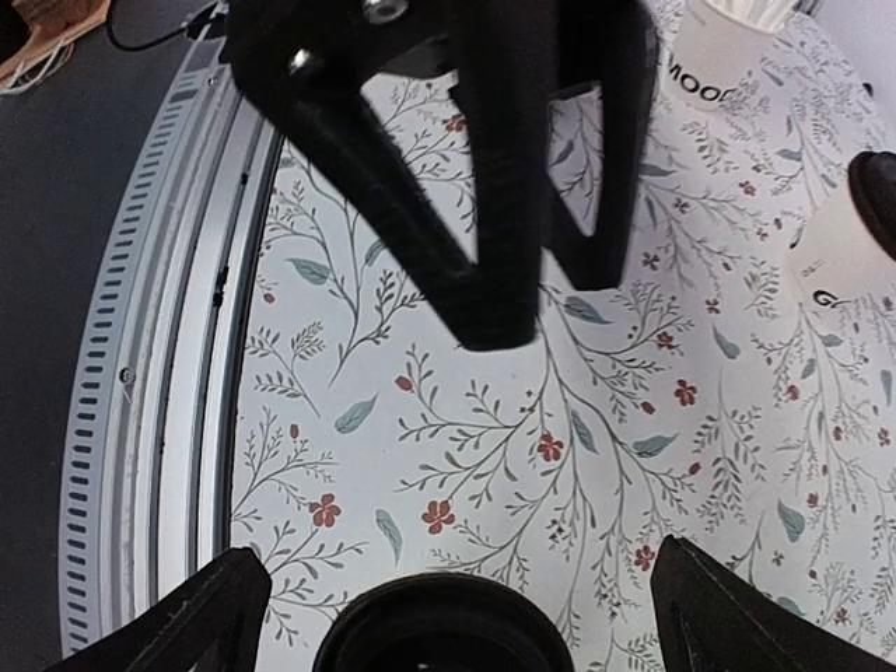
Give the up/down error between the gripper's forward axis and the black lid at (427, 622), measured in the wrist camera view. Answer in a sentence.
The gripper's vertical error to the black lid at (427, 622), expressed in its own frame, is 49 millimetres down.
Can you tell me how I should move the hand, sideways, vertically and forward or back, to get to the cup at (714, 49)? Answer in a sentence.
In the end effector's own frame, reaching the cup at (714, 49) takes a move of 216 millimetres to the right, 168 millimetres up and 307 millimetres forward.
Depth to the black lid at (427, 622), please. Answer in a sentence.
The black lid at (427, 622) appears at a camera distance of 129 millimetres.
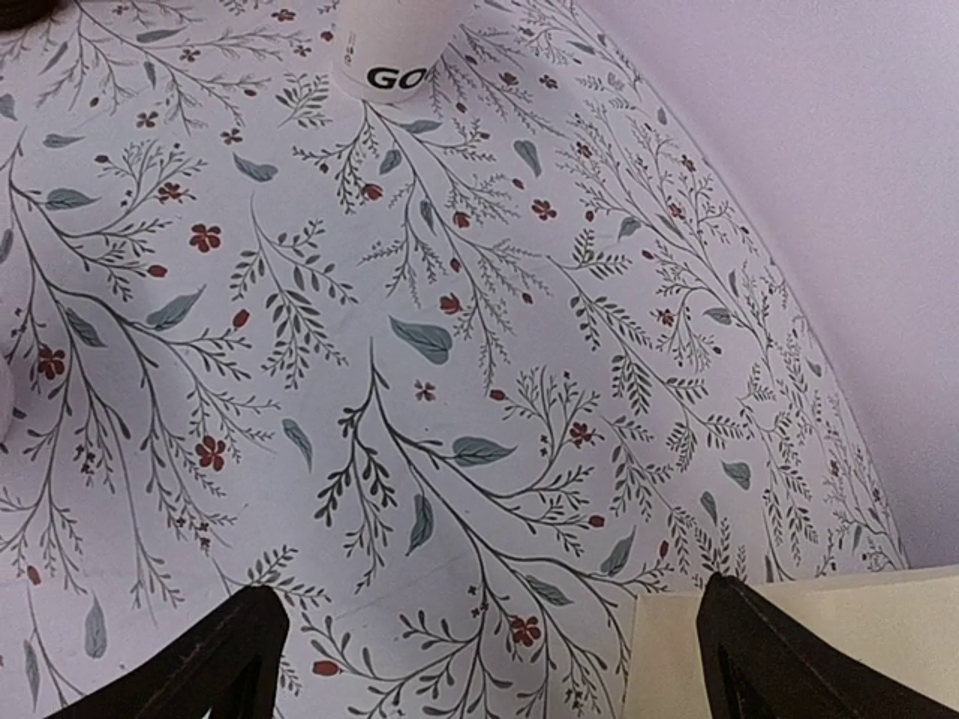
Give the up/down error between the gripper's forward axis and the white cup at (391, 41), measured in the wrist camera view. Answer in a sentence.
The gripper's vertical error to the white cup at (391, 41), expressed in its own frame, is 141 millimetres up.
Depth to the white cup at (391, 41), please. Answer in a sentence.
The white cup at (391, 41) appears at a camera distance of 242 millimetres.
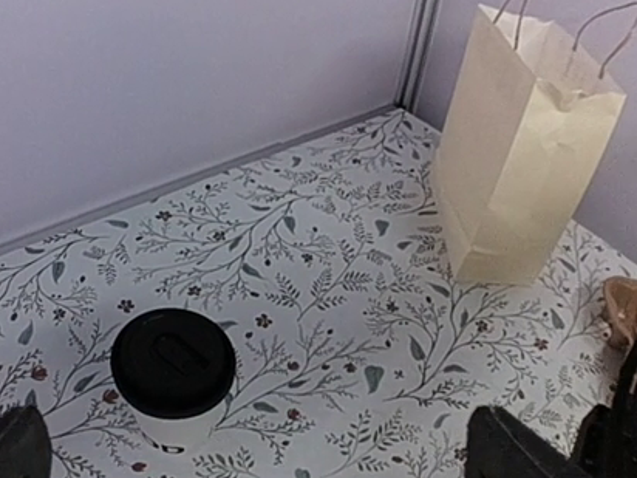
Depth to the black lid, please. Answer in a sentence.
The black lid appears at a camera distance of 348 millimetres.
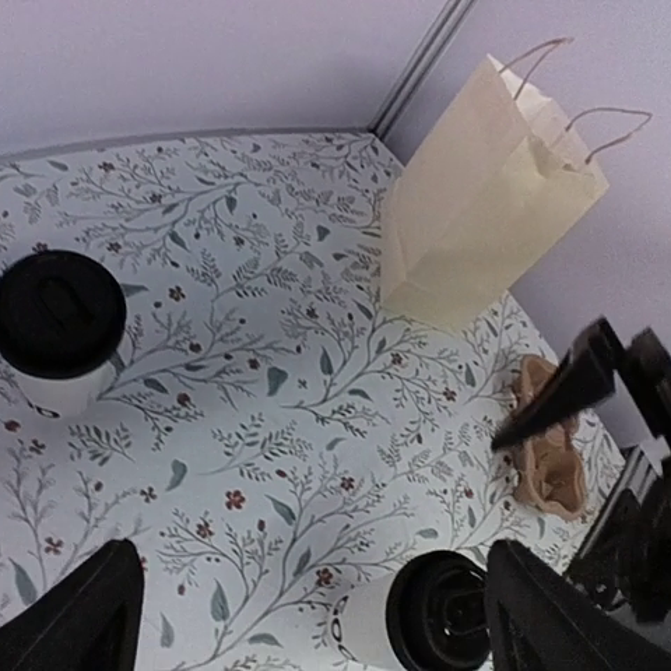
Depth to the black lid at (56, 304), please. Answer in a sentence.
The black lid at (56, 304) appears at a camera distance of 253 millimetres.
